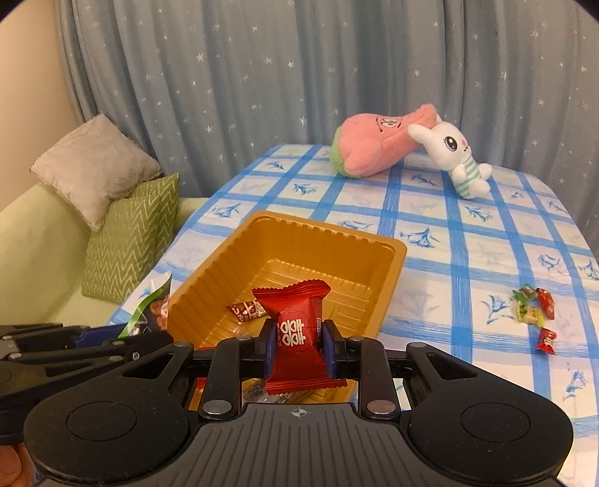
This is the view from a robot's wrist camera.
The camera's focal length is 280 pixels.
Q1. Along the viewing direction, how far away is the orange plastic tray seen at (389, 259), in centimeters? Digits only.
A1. 31.7

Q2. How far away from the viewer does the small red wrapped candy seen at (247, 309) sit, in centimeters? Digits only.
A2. 32.8

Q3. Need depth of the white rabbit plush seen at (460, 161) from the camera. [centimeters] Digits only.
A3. 43.6

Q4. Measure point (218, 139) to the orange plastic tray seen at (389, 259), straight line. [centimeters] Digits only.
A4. 80.6

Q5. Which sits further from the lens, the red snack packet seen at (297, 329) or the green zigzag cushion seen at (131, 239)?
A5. green zigzag cushion

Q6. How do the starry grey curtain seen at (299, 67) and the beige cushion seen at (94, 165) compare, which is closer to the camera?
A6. starry grey curtain

